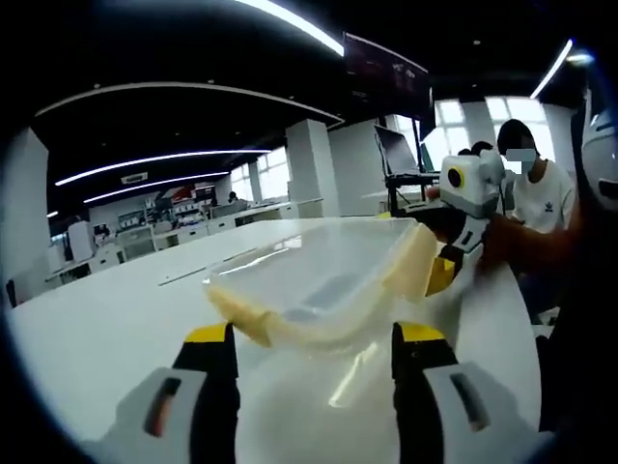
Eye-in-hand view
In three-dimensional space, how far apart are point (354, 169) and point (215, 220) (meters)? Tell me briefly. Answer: distance from point (354, 169) to point (215, 220) is roughly 3.59 metres
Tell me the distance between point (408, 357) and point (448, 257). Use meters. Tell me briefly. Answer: The 3D distance between point (408, 357) and point (448, 257) comes to 0.13 metres.
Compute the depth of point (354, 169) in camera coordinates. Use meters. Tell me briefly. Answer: Looking through the camera, point (354, 169) is about 4.90 metres away.
